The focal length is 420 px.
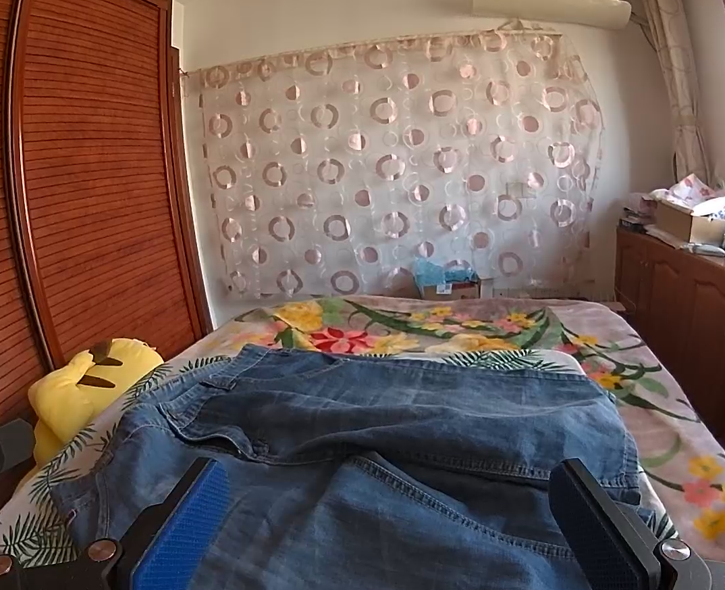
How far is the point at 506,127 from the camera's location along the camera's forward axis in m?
1.853

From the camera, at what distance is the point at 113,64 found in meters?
1.009

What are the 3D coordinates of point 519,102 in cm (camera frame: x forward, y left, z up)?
(180.9, -73.8, 96.2)

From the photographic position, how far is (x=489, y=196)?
1956mm

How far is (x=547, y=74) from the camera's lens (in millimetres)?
1744

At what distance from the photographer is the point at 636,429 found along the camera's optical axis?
618mm

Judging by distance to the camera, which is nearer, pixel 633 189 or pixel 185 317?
pixel 185 317

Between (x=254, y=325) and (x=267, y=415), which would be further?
(x=254, y=325)

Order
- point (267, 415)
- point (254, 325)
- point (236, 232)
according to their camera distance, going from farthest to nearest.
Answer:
point (236, 232) → point (254, 325) → point (267, 415)

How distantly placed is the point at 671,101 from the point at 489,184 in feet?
3.660

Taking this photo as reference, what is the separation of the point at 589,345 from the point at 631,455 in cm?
89.6

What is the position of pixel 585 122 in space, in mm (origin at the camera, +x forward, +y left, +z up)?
(1752, -1069, 888)

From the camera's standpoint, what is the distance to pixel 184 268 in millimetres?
1444

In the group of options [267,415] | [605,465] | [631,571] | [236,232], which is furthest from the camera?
[236,232]

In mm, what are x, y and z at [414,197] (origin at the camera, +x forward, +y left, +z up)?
(2036, -248, 482)

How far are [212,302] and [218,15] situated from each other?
68.96 inches

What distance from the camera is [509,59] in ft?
5.801

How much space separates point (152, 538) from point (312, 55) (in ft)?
7.578

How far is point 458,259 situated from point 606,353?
1.164 meters

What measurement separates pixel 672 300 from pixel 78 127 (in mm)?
2144

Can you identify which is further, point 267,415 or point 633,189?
point 633,189

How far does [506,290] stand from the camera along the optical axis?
200.0 centimetres

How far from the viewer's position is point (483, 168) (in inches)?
75.98
